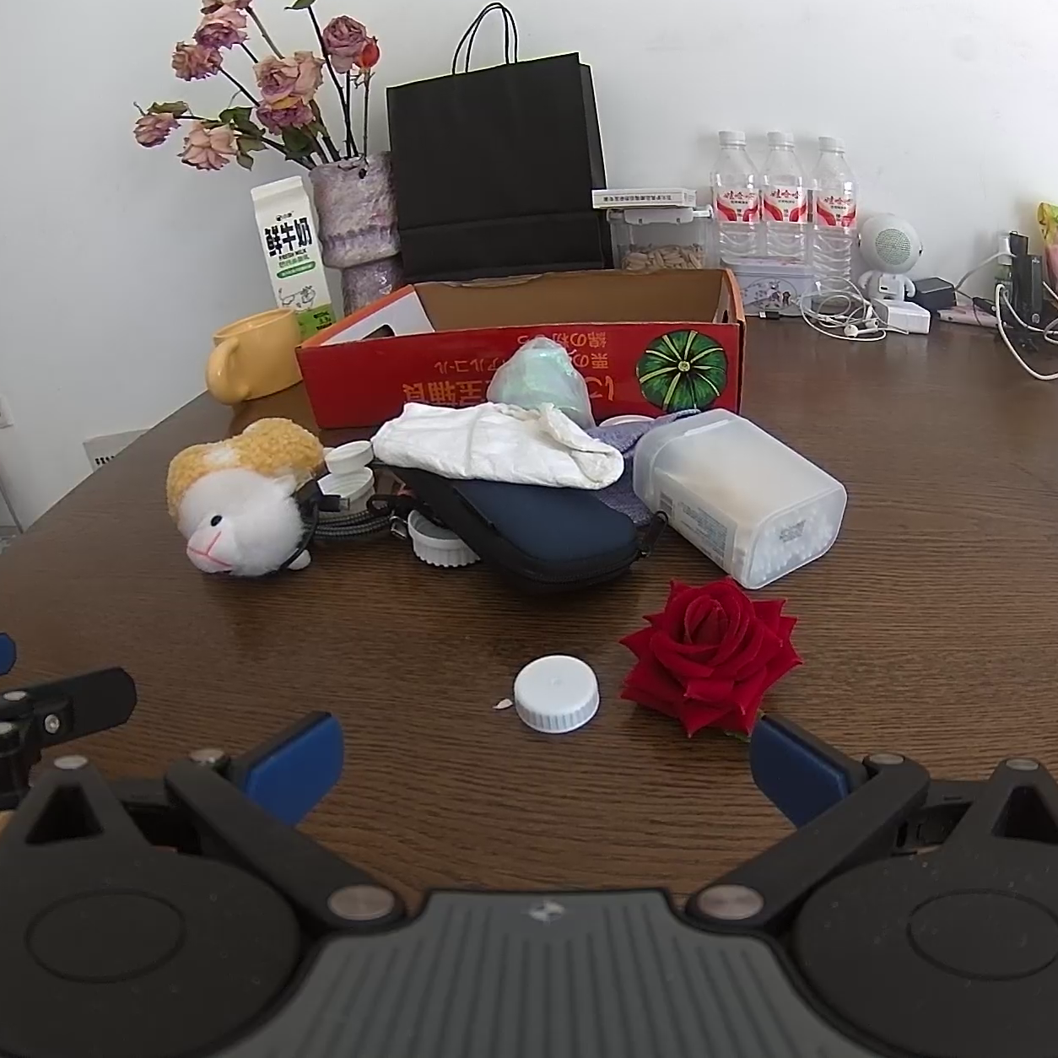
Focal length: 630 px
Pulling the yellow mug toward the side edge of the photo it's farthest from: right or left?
right
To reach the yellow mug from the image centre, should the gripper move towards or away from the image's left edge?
towards
